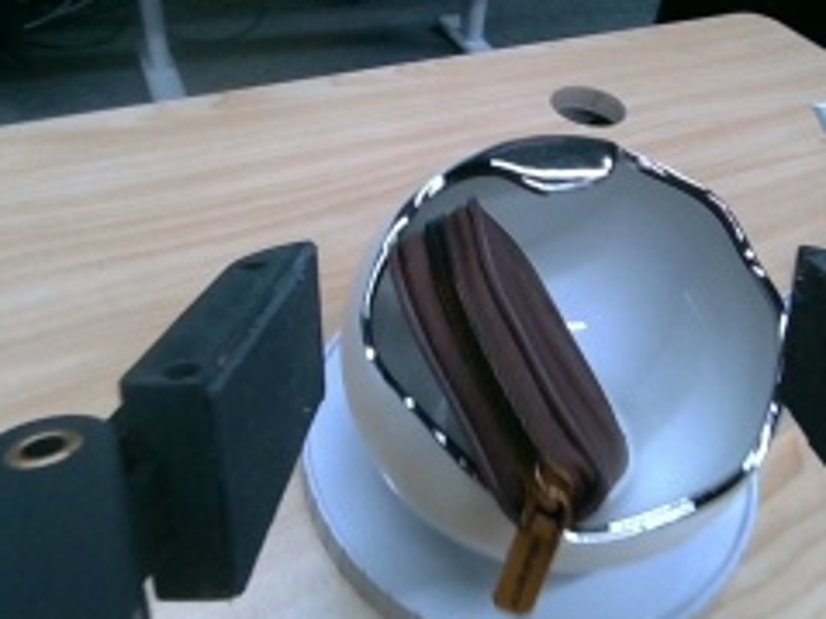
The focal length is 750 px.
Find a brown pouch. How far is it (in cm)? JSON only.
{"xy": [499, 347], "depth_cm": 16.4}
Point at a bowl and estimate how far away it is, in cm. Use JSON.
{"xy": [630, 236], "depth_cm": 26.7}
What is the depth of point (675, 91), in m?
0.524
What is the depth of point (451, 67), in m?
0.508
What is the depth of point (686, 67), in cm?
55.4
